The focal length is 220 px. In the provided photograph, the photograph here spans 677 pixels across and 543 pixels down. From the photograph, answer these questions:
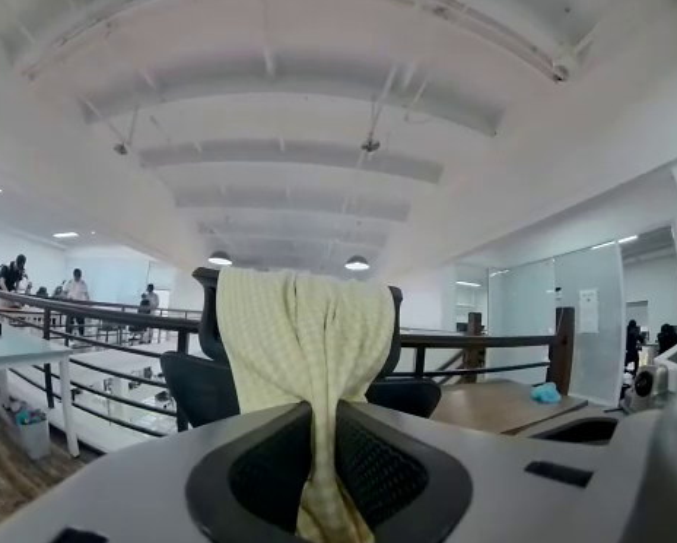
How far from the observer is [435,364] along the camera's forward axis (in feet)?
10.226

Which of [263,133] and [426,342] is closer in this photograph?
[426,342]

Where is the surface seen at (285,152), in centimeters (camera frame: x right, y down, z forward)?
(-83.4, -195.1, 333.4)

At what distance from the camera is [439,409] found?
0.825m

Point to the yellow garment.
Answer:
(302, 356)

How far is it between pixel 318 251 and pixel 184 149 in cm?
390.1

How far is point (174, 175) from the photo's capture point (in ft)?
11.133

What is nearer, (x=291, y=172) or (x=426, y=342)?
(x=426, y=342)

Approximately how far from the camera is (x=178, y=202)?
4099 millimetres

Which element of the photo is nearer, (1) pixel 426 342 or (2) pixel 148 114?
(1) pixel 426 342

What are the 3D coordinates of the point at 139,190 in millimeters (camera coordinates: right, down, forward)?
(-3602, -1590, 3068)

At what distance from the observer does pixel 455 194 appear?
3.415 meters

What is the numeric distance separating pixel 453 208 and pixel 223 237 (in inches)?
209.08

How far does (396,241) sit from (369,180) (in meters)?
1.871

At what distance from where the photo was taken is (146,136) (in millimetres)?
2375

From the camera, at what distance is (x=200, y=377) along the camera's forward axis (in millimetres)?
290

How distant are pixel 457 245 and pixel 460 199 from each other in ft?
2.495

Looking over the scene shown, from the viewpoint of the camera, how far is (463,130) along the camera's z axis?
2563 mm
